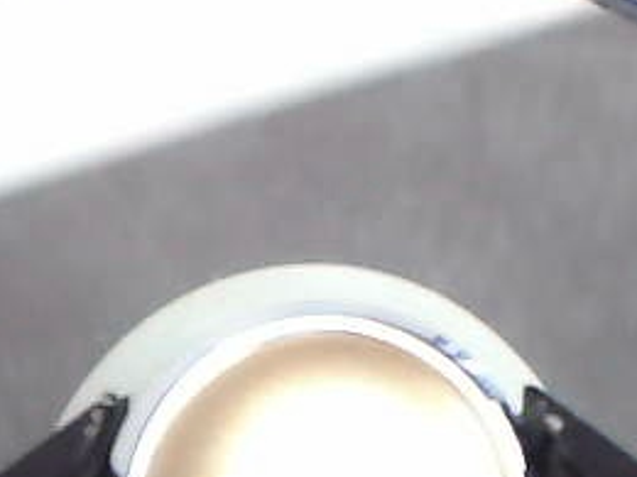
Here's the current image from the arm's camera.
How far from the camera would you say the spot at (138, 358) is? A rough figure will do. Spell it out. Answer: one hundred twenty-three millimetres
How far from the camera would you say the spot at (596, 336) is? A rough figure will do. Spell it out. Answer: seven hundred fifty-seven millimetres
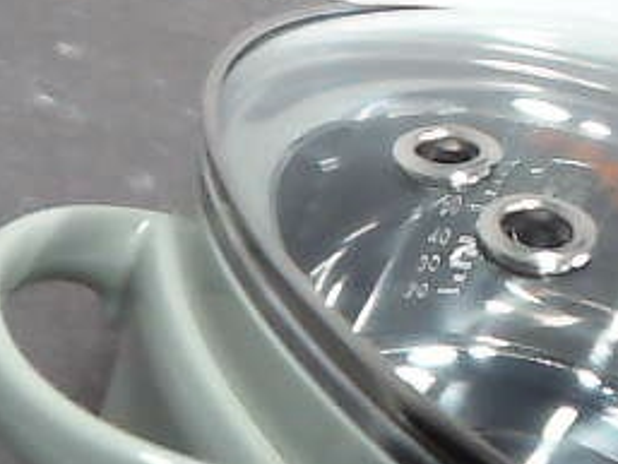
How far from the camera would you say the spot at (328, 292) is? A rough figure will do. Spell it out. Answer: two hundred forty-three millimetres
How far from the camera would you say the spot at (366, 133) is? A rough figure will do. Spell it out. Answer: two hundred forty-nine millimetres
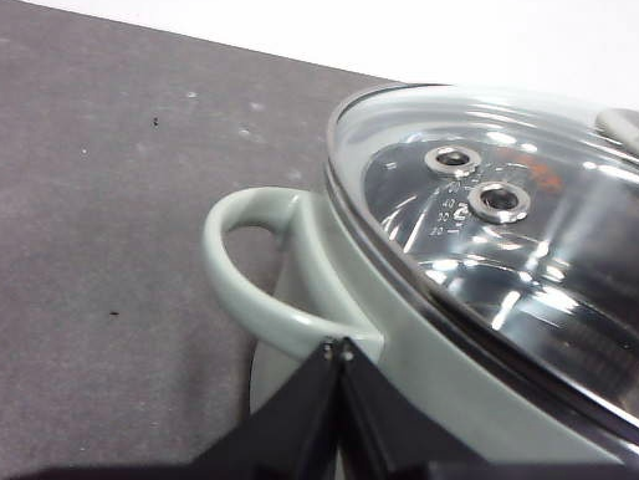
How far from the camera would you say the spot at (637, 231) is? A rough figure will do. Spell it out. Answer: two hundred sixty-three millimetres
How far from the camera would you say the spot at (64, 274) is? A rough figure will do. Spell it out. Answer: three hundred ten millimetres
